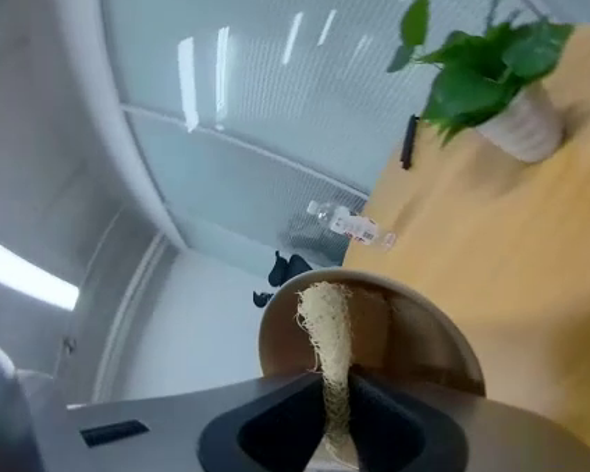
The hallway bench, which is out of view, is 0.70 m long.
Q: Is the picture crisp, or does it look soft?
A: It looks rather soft and slightly blurry, especially in the background.
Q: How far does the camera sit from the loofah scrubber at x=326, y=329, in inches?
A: 3.6 inches.
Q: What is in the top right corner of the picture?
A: It is a green leafy plant in a white pot.
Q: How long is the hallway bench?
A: 0.70 m
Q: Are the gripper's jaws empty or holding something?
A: Holding something
